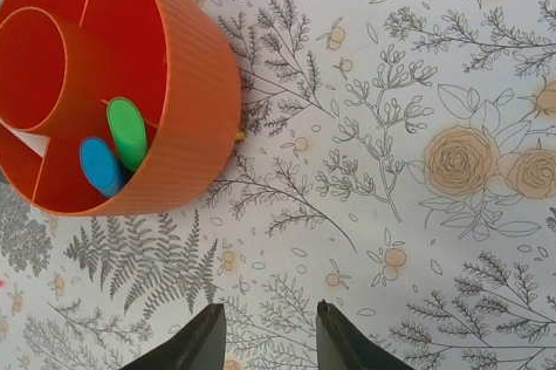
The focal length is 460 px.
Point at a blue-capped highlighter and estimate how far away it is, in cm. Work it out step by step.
Location: (105, 173)
Edge pixels: (82, 141), (118, 191)
Apparent size = √((118 − 82)² + (191 − 141)²) = 62 px
Actual size ≈ 2.9 cm
Distance from the camera = focal length × actual size / apparent size = 460 × 2.9 / 62 = 21.5 cm
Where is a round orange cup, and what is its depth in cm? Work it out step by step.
Location: (52, 70)
Edge pixels: (22, 131), (75, 26)
Apparent size = √((75 − 22)² + (131 − 26)²) = 118 px
Actual size ≈ 6.3 cm
Distance from the camera = focal length × actual size / apparent size = 460 × 6.3 / 118 = 24.6 cm
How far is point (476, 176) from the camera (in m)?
0.26
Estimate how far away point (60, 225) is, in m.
0.40
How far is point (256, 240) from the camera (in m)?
0.32
